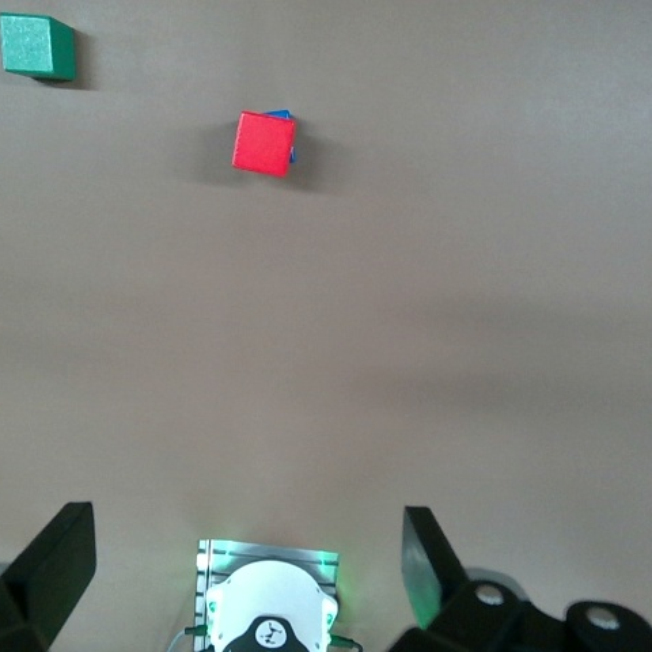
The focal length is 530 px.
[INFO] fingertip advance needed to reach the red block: 12.8 inches
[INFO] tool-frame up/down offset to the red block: 7.6 inches up
